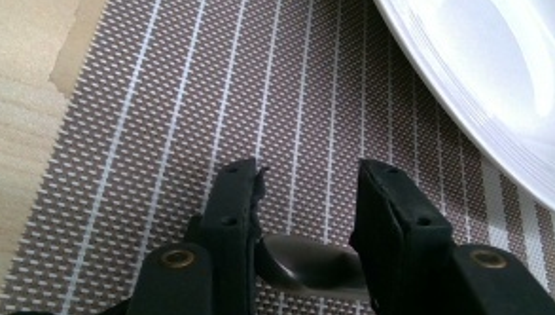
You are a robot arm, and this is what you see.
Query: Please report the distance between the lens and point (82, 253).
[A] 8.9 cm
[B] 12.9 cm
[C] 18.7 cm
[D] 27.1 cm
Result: A
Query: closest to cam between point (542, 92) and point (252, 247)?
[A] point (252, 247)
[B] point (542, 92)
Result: A
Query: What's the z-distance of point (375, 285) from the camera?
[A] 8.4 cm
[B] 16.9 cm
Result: A
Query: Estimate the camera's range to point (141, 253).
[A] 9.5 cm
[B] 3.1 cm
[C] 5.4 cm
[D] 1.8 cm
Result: A
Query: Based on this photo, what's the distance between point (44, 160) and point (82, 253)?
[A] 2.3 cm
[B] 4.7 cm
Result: A
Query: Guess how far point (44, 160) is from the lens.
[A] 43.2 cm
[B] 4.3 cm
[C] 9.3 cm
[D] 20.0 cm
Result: C
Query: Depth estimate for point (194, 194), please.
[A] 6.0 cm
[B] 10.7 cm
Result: B
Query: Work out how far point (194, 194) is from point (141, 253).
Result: 2.0 cm
